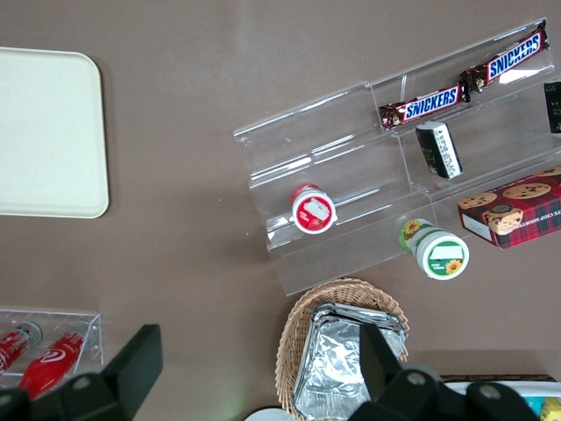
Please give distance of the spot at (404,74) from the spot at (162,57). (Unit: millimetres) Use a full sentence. From the spot at (404,74) to the spot at (162,57) it is 366 millimetres.
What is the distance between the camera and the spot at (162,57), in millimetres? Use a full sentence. The range from the camera to the spot at (162,57) is 521 millimetres.
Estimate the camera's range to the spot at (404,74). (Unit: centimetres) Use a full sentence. Relative to the camera, the spot at (404,74) sits at a depth of 53.6 centimetres.
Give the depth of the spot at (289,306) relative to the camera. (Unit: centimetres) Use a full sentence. The spot at (289,306) sits 63.0 centimetres from the camera.
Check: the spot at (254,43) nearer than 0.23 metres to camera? Nope.
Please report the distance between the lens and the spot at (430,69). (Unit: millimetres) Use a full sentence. The spot at (430,69) appears at a camera distance of 537 millimetres.
